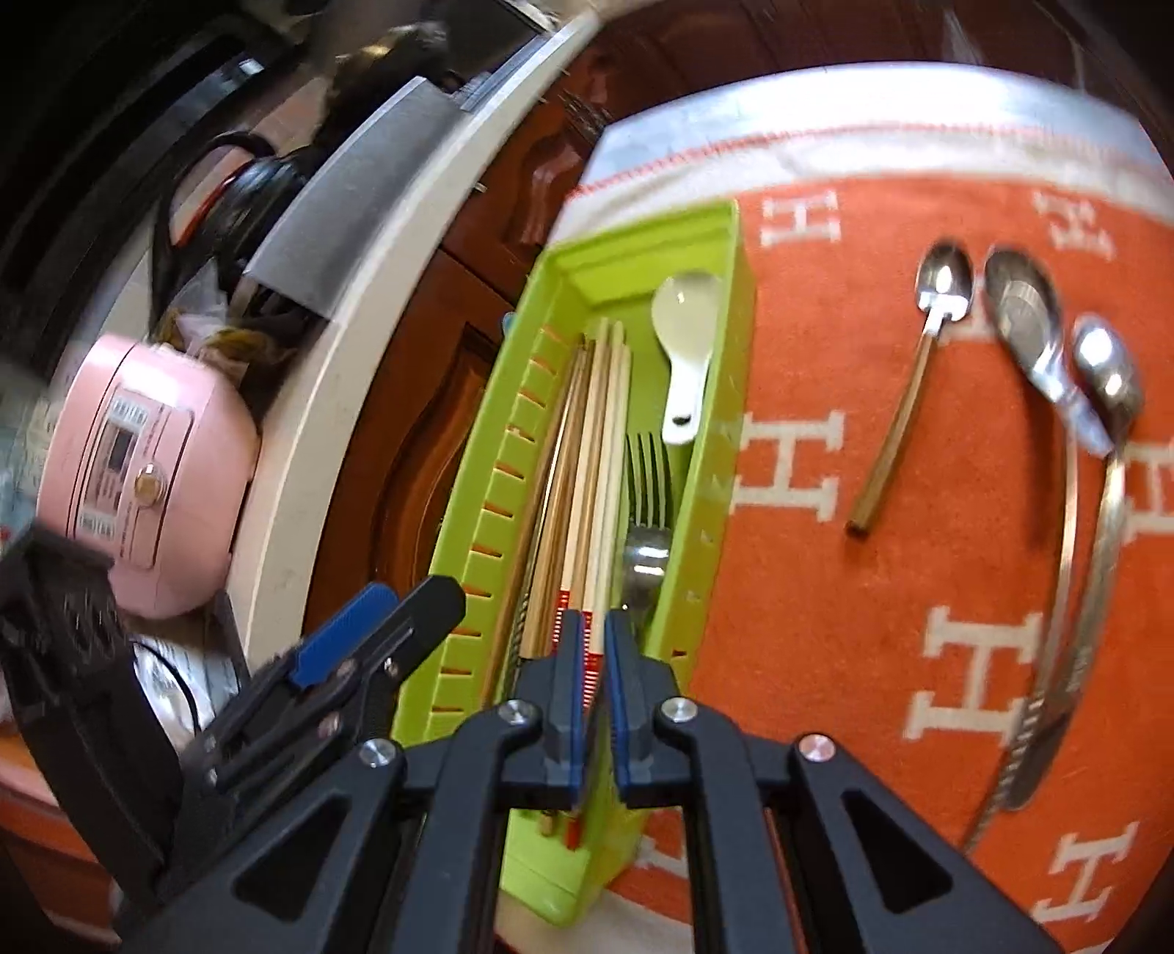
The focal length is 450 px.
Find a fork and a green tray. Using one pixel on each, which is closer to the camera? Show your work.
Fork: pixel (650, 478), depth ≈ 19.3 cm
Green tray: pixel (609, 273), depth ≈ 22.7 cm
Comparison: 19.3 < 22.7
Answer: fork
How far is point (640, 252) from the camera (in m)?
0.207
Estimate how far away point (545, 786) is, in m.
0.064
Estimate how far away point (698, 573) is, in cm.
14.3
